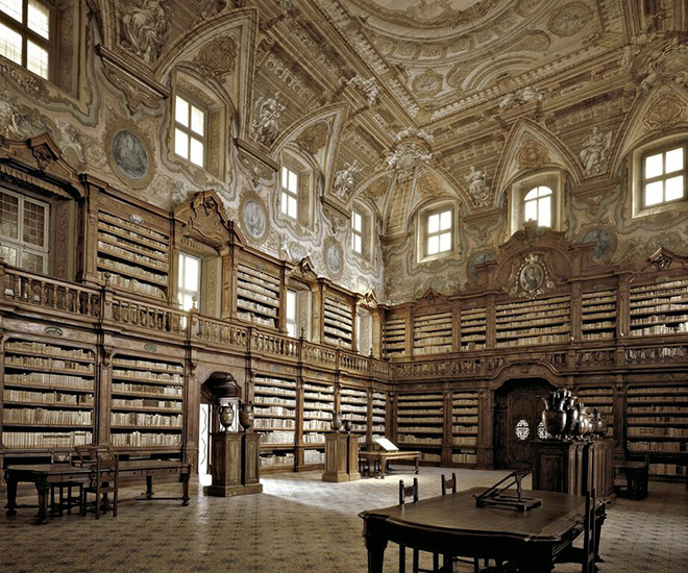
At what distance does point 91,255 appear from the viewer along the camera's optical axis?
10875 millimetres

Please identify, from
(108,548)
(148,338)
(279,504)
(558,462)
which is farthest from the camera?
(148,338)

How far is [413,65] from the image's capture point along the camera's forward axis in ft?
53.3

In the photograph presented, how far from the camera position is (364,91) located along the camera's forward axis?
1678 centimetres

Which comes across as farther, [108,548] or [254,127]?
[254,127]

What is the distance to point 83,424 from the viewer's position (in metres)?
9.82

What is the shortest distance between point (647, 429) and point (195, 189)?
1260 centimetres

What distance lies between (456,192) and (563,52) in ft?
19.6

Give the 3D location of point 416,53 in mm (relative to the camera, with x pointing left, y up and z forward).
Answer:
(-1947, 6262, 15844)

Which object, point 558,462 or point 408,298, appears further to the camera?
point 408,298

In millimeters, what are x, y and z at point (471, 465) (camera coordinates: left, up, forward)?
(-3771, -5279, 17406)

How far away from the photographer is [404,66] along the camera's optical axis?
16266 millimetres

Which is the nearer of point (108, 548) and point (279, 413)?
point (108, 548)

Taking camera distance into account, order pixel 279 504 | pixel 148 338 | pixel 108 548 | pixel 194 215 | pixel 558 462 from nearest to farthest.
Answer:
pixel 108 548 → pixel 558 462 → pixel 279 504 → pixel 148 338 → pixel 194 215

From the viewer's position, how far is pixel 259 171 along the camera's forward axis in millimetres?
15703

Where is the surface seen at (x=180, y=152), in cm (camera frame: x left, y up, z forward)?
(383, 315, 1385)

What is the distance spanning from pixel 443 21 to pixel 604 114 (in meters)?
5.74

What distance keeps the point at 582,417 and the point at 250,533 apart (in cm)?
448

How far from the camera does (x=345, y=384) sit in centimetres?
1716

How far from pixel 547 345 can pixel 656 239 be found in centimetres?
412

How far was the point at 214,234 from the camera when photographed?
13812mm

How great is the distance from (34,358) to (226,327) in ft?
15.0

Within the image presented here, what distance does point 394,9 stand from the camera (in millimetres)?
14438
